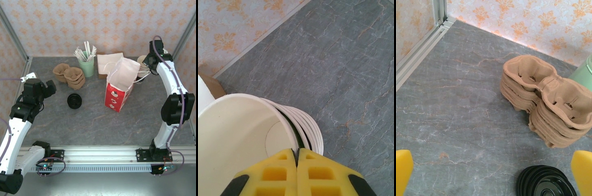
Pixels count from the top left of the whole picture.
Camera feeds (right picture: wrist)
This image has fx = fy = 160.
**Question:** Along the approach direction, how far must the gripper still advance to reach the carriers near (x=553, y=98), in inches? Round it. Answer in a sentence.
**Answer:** The carriers near (x=553, y=98) lies ahead of the gripper tips, along the gripper axis, by 9 inches.

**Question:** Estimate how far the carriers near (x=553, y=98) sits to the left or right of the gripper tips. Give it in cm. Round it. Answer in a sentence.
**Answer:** With respect to the gripper tips, the lateral displacement of the carriers near (x=553, y=98) is 13 centimetres right.

